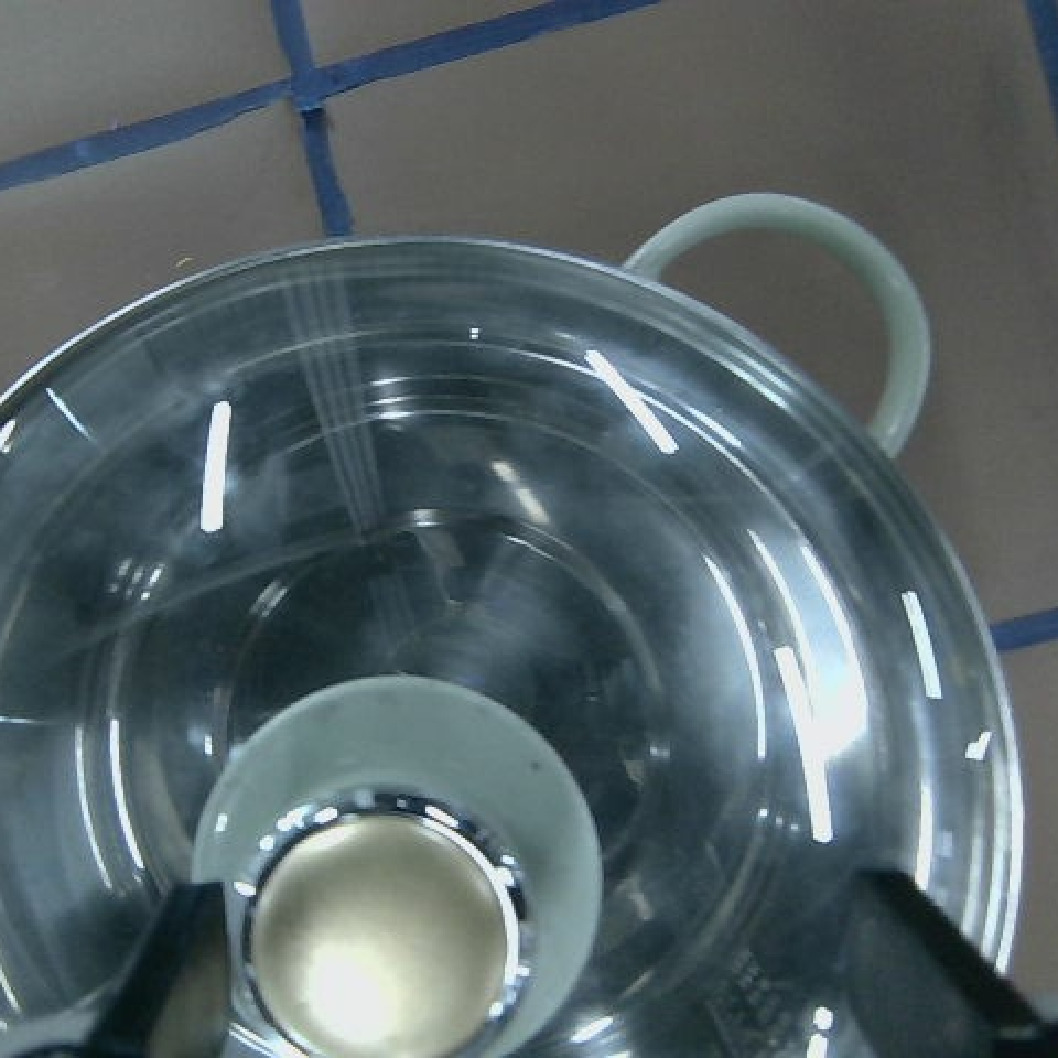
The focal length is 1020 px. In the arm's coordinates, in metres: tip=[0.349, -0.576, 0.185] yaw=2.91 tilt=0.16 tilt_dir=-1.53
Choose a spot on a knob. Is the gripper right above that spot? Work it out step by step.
Knob: at (384, 929)
Spot straight below the gripper: (531, 905)
Error right in the image ~ -0.022 m
Error up in the image ~ 0.001 m
Image right, in the arm's axes = (cos(yaw), sin(yaw)) = (cos(2.91), sin(2.91)) = (-0.973, 0.230)
Image up, in the arm's axes = (-sin(yaw), cos(yaw)) = (-0.230, -0.973)
Move = error right * image right + error up * image up = -0.022 * (-0.973, 0.230) + 0.001 * (-0.230, -0.973) = (0.021, -0.006) m
New position = tip + move = (0.349, -0.576) + (0.021, -0.006) = (0.370, -0.582) m
Distance to move = sqrt(0.021**2 + (-0.006)**2) = 0.022 m
Lined up (within 0.02 m)? 0.022 >= 0.02, so no
